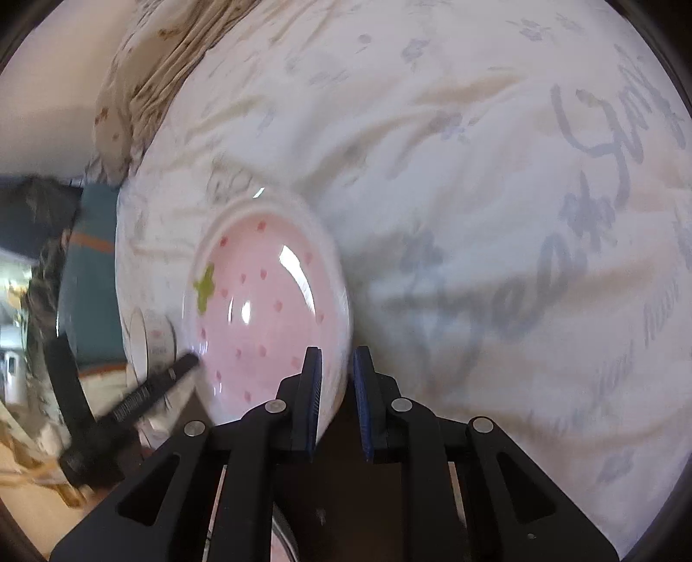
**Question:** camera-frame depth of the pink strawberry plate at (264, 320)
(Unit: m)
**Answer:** Close to 0.168m.

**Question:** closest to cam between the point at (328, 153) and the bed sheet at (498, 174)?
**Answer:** The bed sheet at (498, 174) sits closer.

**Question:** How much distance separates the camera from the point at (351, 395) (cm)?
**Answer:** I'd estimate 15.5cm.

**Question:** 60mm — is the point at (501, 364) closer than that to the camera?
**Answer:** No

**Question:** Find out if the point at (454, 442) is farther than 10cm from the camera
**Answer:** No

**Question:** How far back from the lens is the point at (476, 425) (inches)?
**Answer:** I'd estimate 2.6in.

